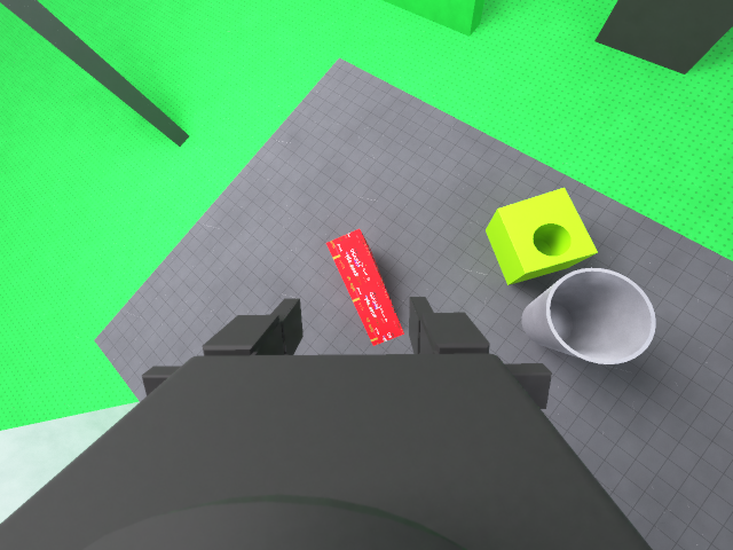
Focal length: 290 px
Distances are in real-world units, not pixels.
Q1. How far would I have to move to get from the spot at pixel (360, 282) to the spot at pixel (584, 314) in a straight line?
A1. 24.7 cm

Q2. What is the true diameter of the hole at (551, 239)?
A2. 3.6 cm

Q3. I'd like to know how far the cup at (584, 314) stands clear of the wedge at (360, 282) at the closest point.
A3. 13.9 cm

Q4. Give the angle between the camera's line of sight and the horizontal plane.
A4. 73 deg

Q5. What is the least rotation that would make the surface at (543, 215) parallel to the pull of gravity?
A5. 90 deg

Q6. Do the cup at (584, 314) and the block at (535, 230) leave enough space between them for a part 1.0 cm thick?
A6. Yes

